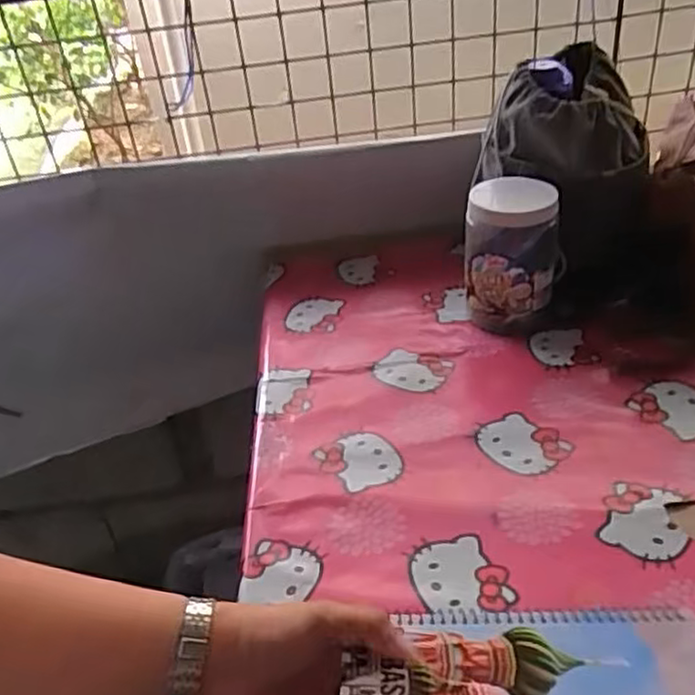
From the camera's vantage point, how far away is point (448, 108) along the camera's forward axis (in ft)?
3.174

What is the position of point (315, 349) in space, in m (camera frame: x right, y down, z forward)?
(-0.038, 0.003, 0.832)

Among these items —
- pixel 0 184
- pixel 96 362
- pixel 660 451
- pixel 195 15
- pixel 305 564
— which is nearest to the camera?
pixel 305 564

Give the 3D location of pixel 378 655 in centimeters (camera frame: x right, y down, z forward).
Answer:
(1.7, 17.2, 39.3)

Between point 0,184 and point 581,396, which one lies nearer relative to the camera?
point 581,396

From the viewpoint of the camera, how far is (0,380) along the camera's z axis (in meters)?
1.055

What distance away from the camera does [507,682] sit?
1.242 ft

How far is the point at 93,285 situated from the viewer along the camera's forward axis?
1.046 metres

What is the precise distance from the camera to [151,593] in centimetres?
41.9

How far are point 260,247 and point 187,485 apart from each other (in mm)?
433

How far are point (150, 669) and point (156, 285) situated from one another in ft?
2.449

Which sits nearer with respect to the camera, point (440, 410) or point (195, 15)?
point (440, 410)

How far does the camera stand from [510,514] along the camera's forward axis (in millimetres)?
612

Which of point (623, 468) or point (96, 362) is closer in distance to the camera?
point (623, 468)

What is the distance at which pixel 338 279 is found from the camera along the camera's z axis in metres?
0.971

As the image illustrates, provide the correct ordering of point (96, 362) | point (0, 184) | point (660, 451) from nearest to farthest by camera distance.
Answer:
point (660, 451) → point (0, 184) → point (96, 362)

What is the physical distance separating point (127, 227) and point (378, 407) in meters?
0.495

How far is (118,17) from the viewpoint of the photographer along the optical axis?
84.9 cm

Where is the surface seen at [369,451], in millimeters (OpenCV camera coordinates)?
(22, 101, 686)

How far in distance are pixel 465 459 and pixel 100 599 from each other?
1.207 feet

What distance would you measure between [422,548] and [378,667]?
8.12 inches

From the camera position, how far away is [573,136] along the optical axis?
769 millimetres

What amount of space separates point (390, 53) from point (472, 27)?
4.37 inches
